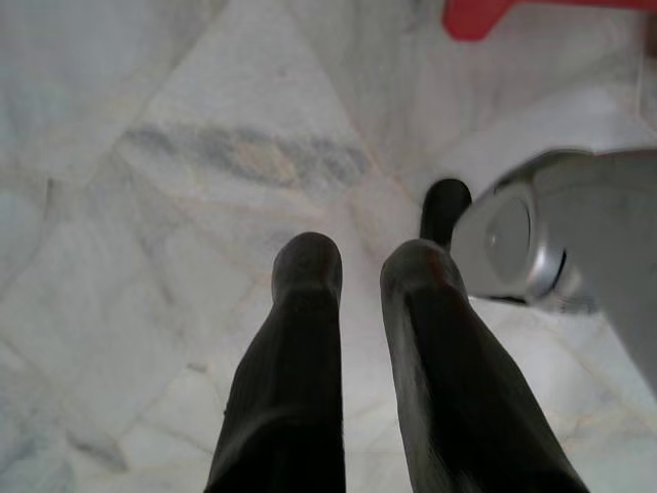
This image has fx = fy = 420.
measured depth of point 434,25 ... 0.594 metres
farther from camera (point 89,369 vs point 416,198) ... Point 89,369
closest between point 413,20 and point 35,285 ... Point 413,20
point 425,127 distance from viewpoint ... 0.612 metres
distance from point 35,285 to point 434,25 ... 0.772 metres
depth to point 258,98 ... 0.631 metres
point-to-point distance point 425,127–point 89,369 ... 0.691 metres
